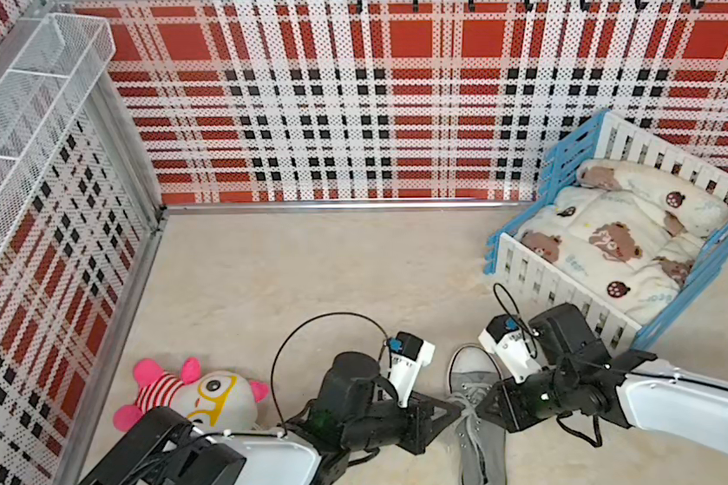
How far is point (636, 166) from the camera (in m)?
1.092
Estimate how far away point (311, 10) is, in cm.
97.2
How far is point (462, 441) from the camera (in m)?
0.893
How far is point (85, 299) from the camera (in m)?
1.050
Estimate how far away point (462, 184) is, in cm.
128.3
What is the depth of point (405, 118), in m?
1.141
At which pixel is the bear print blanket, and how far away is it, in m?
(639, 240), 1.037 m
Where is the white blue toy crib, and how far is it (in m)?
(620, 224), 1.051 m
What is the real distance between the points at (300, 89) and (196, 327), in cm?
44.2
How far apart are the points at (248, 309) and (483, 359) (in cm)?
41.5
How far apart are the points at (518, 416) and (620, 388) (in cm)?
18.0
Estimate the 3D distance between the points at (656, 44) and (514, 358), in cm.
57.3
